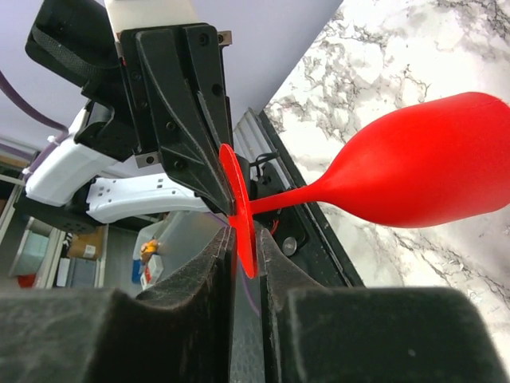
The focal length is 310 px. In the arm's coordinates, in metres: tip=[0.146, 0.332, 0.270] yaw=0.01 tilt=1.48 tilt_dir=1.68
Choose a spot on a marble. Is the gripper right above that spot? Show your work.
Marble: pixel (385, 56)
Where the gripper would land: (461, 307)
Gap right in the image ≈ 0.020 m (measured in the arm's xy plane; from this camera angle, the point appears left of the landing spot)
Gap up in the image ≈ 0.351 m
Image right, in the arm's axes = (cos(yaw), sin(yaw)) = (cos(0.01), sin(0.01)) = (1.000, 0.010)
Image up, in the arm's axes = (-sin(yaw), cos(yaw)) = (-0.010, 1.000)
Move = gap right × image right + gap up × image up = 0.020 × (1.000, 0.010) + 0.351 × (-0.010, 1.000) = (0.016, 0.351) m
Goal = tip + move = (0.146, 0.332) + (0.016, 0.351) = (0.162, 0.683) m
Length of the move = √(0.016² + 0.351²) = 0.351 m
Lined up (within 0.02 m)? 0.351 ≥ 0.02, so no
